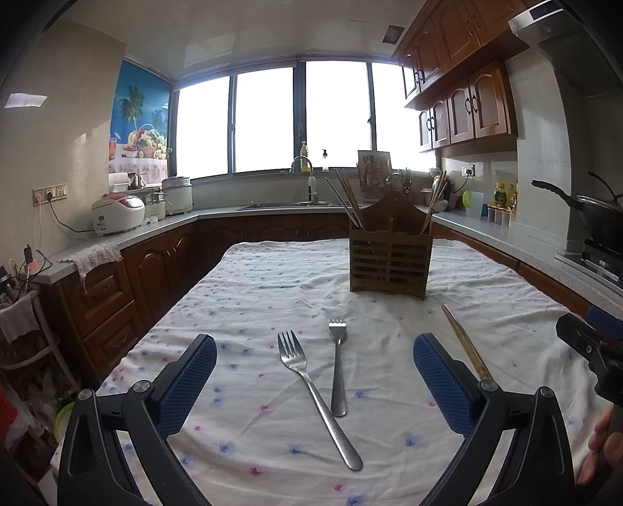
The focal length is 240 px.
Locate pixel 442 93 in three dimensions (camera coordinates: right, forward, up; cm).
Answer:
(90.4, 120.1, 123.1)

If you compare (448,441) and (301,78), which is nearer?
(448,441)

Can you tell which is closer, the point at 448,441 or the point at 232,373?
the point at 448,441

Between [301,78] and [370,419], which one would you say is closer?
[370,419]

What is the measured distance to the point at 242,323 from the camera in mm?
343

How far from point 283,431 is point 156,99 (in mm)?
2643

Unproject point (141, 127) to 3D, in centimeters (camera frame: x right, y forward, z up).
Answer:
(-151.3, 139.8, 121.0)

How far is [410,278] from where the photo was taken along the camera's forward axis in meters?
0.404

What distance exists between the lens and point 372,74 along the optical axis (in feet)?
5.629

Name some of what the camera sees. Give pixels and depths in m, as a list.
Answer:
- bench cloth (253, 295): 0.432 m

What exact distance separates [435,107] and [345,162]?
95.7 cm

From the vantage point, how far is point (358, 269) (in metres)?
0.436

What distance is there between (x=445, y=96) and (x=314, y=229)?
1.356 m

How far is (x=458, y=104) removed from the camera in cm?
105.3

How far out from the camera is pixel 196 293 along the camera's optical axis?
0.437 meters

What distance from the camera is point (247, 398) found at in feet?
0.678

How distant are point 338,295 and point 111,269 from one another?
91.5 centimetres

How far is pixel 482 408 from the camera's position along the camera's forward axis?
0.052 m
